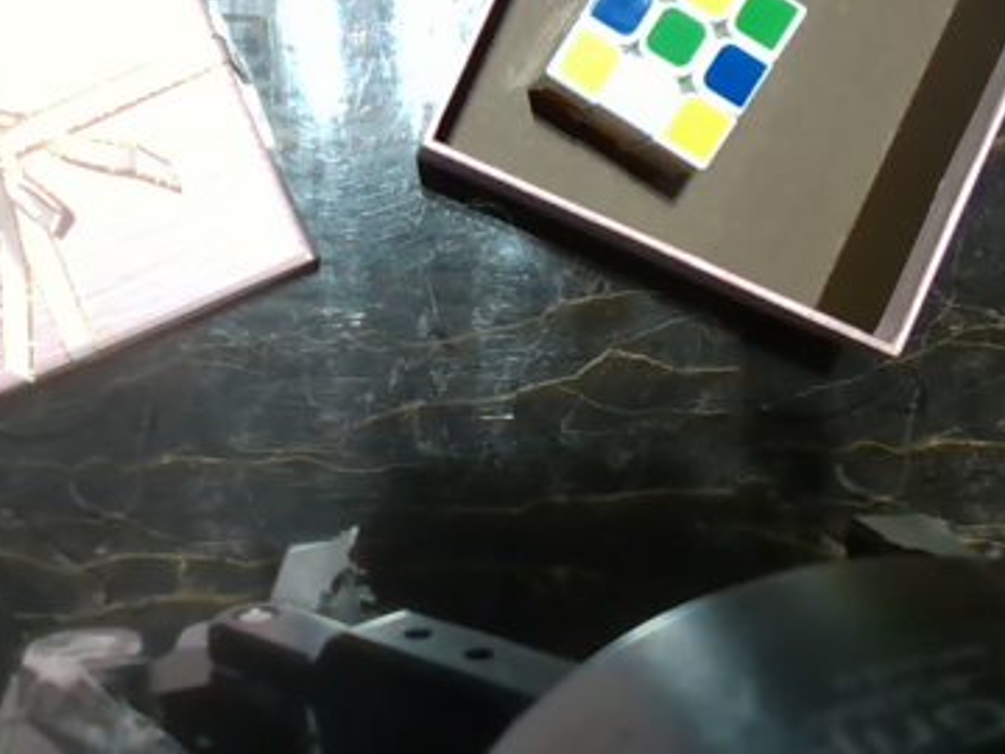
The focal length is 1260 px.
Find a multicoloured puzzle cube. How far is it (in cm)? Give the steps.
Location: (679, 37)
Opposite edges: (591, 0), (749, 100)
Span in pixels = √((749 − 591)² + (100 − 0)²) = 187 px
Actual span ≈ 5.4 cm
Depth = focal length × actual span ÷ span in pixels = 1260 × 5.4 ÷ 187 = 36.4 cm
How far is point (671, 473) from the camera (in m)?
0.424
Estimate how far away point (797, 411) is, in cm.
42.3
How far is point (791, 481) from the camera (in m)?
0.424
